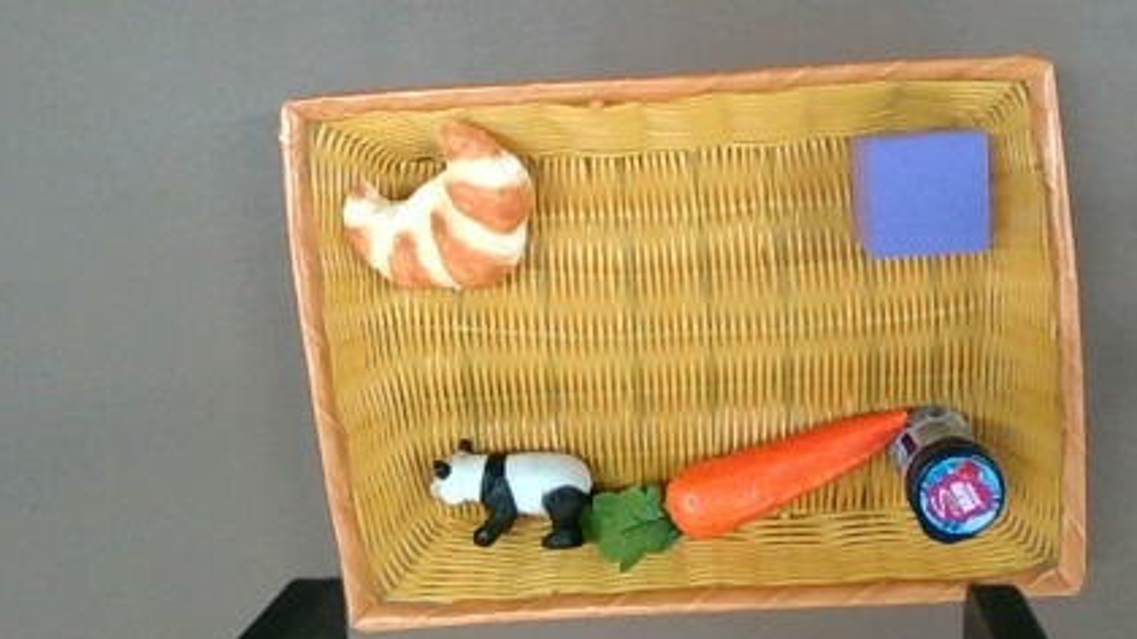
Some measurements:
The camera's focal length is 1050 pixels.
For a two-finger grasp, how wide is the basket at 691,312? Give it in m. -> 0.279
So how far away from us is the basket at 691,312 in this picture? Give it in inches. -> 23.8
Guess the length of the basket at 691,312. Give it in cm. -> 39.9
